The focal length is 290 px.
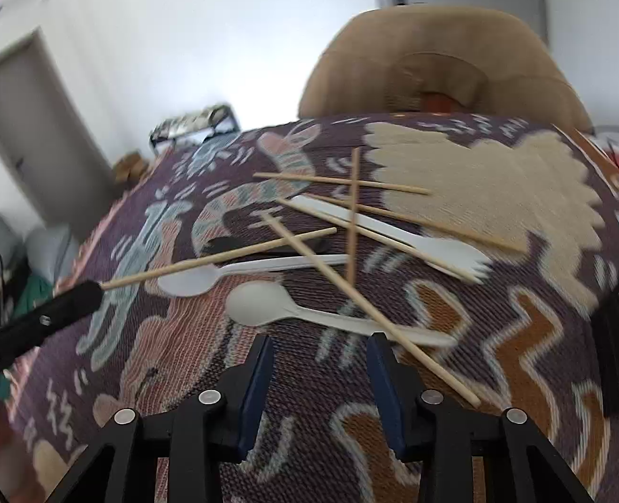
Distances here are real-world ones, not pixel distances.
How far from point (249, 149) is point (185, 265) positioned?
21.4 cm

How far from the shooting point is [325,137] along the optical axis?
348mm

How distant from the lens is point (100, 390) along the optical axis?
17.6 cm

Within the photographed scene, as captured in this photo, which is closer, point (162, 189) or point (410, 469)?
point (410, 469)

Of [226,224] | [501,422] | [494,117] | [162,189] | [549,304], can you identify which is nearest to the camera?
[501,422]

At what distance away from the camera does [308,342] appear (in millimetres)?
167

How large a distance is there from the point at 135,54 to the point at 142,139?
0.78m

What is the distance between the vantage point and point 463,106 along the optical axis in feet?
1.40

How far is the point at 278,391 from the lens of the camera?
15.1 centimetres

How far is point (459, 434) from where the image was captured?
0.05 metres

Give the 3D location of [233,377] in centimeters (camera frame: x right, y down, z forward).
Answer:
(-2.5, 4.0, 8.6)

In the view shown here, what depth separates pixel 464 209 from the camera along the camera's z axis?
205 millimetres

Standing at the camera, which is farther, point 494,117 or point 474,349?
point 494,117

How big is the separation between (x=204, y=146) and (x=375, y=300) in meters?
0.41

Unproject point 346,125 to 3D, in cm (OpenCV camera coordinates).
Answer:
(4.7, -16.7, 36.0)

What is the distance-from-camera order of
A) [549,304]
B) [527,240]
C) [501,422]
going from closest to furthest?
[501,422] < [549,304] < [527,240]

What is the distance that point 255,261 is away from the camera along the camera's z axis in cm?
22.2

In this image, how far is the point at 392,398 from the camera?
75 millimetres

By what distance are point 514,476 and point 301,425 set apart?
116mm

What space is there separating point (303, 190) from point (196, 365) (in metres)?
0.18

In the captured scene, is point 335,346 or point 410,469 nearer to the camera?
point 410,469

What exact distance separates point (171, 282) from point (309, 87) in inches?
19.05

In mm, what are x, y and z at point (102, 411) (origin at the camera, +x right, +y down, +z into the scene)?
(-166, 123, 162)
